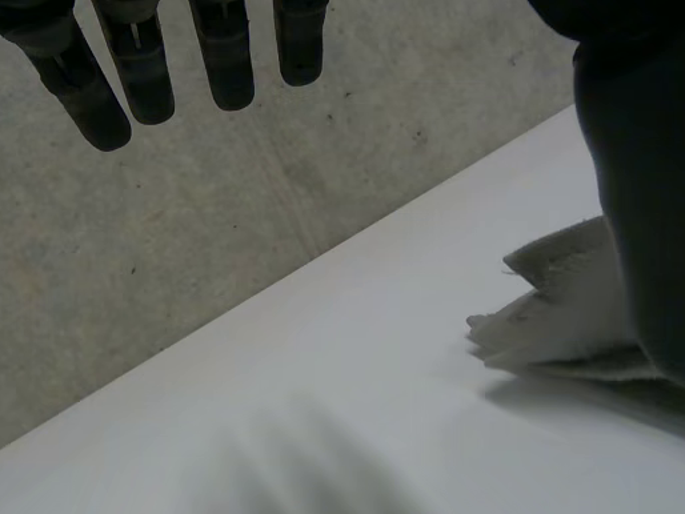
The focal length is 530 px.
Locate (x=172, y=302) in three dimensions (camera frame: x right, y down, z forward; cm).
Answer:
(-20.3, 5.5, 61.4)

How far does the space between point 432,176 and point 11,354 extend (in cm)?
57.5

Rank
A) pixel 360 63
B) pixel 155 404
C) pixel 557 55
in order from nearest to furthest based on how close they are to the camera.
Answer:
pixel 155 404 → pixel 360 63 → pixel 557 55

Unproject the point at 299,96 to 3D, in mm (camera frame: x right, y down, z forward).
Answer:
(-55, -201, 663)

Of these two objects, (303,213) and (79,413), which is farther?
(303,213)

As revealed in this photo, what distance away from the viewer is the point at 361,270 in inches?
22.81

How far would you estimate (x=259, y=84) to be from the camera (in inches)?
25.22

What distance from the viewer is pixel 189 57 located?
60.2cm

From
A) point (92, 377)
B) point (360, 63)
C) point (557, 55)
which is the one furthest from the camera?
point (557, 55)

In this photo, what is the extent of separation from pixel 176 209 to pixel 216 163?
0.242 ft

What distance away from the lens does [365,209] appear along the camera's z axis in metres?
0.715

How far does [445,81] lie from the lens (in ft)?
2.473

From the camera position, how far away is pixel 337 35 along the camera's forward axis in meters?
0.679

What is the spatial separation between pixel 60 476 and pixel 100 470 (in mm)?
49

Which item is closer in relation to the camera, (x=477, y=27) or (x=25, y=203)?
(x=25, y=203)

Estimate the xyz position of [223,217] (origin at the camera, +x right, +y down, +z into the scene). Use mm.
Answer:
(-145, -47, 633)

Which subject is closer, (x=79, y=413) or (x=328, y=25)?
(x=79, y=413)

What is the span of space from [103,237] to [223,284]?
5.83 inches

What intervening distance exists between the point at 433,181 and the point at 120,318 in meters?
0.457

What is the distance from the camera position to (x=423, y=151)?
747 millimetres

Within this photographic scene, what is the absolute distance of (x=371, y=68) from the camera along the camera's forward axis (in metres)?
0.703

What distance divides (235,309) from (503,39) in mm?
554

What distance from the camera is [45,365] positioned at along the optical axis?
559mm
